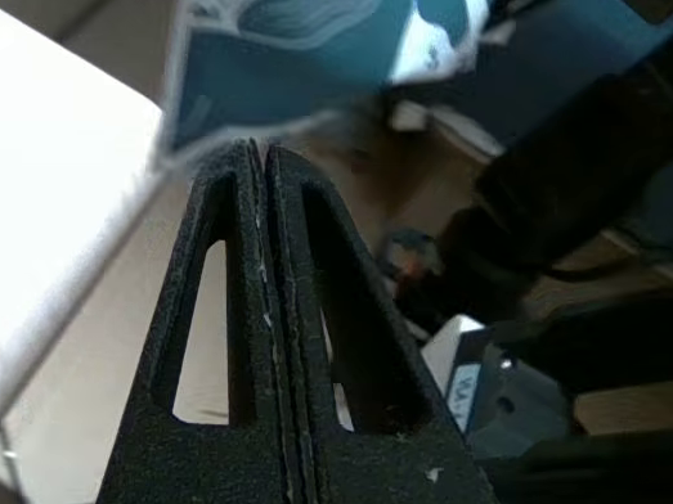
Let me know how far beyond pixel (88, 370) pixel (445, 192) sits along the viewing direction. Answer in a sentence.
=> Measured from the camera, pixel (445, 192) sits behind pixel (88, 370) by 468 mm.
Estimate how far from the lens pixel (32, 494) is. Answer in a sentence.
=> The z-distance from the camera to pixel (32, 494) is 1110 mm.
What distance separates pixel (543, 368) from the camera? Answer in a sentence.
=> From the viewpoint of this photo, pixel (543, 368) is 383 mm away.
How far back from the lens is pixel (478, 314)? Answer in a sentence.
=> The distance from the camera to pixel (478, 314) is 733 mm.
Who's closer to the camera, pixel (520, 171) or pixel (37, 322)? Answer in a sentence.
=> Looking at pixel (520, 171) and pixel (37, 322), the camera sits closer to pixel (37, 322).
